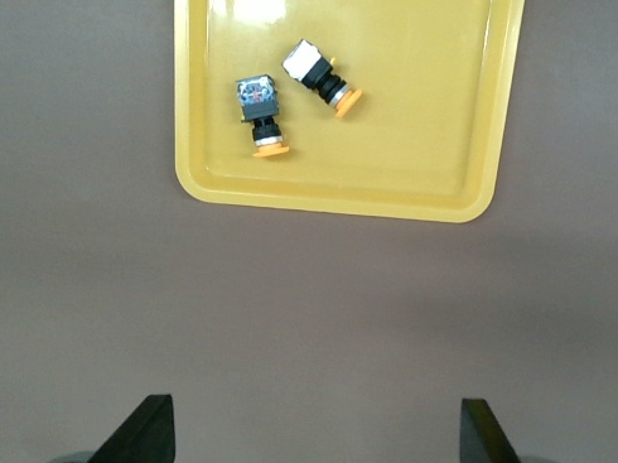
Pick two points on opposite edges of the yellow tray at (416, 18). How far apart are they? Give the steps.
True size ≈ 33.5 cm
Opposite edges: (176, 59), (510, 86)
Size in the image = √((510 − 176)² + (86 − 59)²) = 335 px
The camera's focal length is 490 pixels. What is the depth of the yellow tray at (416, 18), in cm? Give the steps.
Distance = focal length × true size / size in the image = 490 × 33.5 / 335 = 49.0 cm
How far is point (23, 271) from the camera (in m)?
0.56
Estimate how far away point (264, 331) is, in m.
0.58
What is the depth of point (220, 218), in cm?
54.7
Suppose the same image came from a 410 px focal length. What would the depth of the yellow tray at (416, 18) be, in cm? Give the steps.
Distance = focal length × true size / size in the image = 410 × 33.5 / 335 = 41.0 cm
